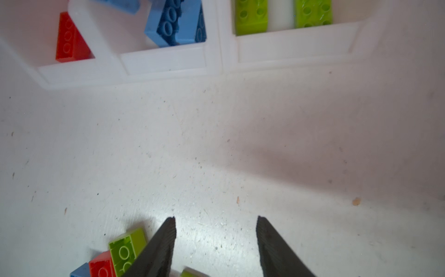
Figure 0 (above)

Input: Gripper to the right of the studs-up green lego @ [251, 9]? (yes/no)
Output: No.
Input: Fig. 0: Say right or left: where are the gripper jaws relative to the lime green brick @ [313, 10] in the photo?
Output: Left.
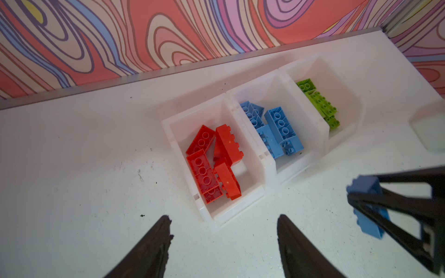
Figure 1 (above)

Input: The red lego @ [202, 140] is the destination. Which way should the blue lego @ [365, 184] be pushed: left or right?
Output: Left.
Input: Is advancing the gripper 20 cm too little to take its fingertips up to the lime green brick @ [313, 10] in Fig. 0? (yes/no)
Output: No.
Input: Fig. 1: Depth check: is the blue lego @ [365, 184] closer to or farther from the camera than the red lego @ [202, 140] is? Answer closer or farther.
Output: Closer.
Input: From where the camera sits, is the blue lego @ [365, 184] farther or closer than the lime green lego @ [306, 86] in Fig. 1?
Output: Closer.
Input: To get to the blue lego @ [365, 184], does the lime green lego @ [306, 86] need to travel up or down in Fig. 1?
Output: Down.
